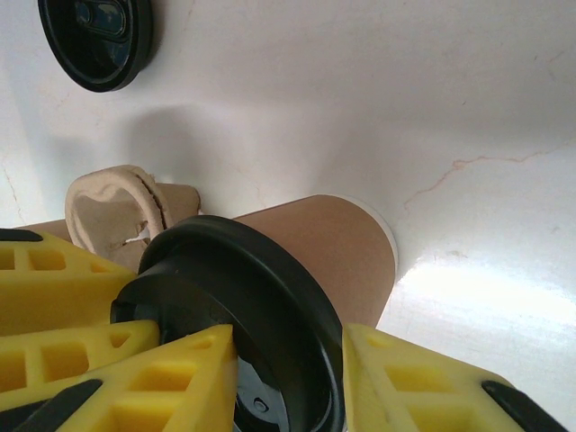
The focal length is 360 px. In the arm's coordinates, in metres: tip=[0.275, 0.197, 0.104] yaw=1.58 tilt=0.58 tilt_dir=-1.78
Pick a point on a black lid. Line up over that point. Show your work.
Black lid: at (99, 38)
Going straight down, the gripper lands at: (291, 342)
Gap right in the picture: about -0.209 m
Gap up in the picture: about 0.095 m
Picture right, in the arm's axes = (cos(yaw), sin(yaw)) = (cos(1.58), sin(1.58)) = (-0.009, 1.000)
Picture up, in the arm's axes = (-sin(yaw), cos(yaw)) = (-1.000, -0.009)
Move = gap right * picture right + gap up * picture up = -0.209 * (-0.009, 1.000) + 0.095 * (-1.000, -0.009) = (-0.093, -0.210) m
Goal = tip + move = (0.275, 0.197) + (-0.093, -0.210) = (0.182, -0.013) m
Distance to move = sqrt((-0.093)^2 + (-0.210)^2) = 0.230 m
Already lined up (within 0.02 m)? 0.230 >= 0.02, so no
